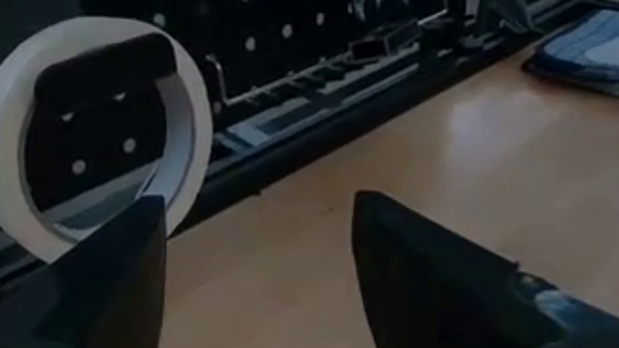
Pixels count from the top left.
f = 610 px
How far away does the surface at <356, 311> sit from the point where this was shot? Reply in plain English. Roughly 31.7 cm from the viewpoint.
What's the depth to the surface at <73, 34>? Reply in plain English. Looks like 20.7 cm.
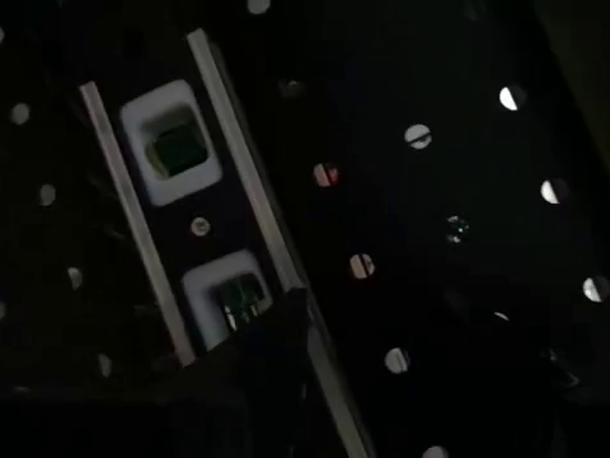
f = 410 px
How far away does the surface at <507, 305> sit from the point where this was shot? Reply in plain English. Roughly 12.6 cm from the viewpoint.
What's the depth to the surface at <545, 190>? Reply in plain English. Looks like 12.6 cm.
